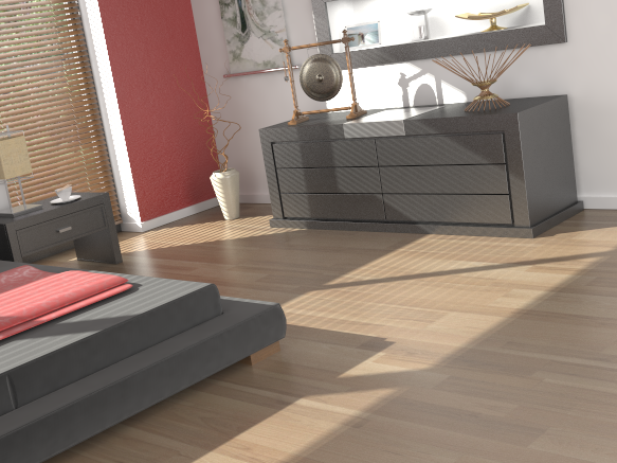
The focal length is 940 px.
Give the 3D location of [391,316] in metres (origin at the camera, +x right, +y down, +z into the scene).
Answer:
(0.33, 0.34, 3.80)

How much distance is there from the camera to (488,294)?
390cm

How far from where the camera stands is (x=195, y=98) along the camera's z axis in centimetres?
657

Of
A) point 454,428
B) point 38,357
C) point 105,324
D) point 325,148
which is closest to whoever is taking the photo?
point 454,428

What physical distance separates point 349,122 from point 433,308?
1681 millimetres

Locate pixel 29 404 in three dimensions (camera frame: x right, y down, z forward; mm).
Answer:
(-882, 546, 2898)

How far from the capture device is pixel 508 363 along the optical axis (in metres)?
3.16

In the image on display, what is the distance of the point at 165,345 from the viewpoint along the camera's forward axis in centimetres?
326

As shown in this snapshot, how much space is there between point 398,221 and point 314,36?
4.73 ft

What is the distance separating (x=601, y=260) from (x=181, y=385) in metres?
1.96

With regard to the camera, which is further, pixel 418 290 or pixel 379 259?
pixel 379 259

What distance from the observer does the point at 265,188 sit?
6533mm

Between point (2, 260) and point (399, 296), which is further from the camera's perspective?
point (2, 260)

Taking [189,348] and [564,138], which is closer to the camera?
[189,348]

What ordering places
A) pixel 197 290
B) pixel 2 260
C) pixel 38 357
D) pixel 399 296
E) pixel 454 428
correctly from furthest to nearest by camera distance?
1. pixel 2 260
2. pixel 399 296
3. pixel 197 290
4. pixel 38 357
5. pixel 454 428

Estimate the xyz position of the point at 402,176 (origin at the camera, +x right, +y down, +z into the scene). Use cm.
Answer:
(49, -29, 504)

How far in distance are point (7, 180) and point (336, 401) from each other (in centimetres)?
335

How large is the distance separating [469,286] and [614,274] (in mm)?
567

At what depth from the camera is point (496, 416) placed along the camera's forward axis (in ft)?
9.16

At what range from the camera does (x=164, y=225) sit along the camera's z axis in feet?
20.9

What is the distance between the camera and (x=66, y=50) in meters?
5.96

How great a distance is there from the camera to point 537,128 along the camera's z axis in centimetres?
465

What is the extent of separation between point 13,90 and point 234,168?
58.7 inches
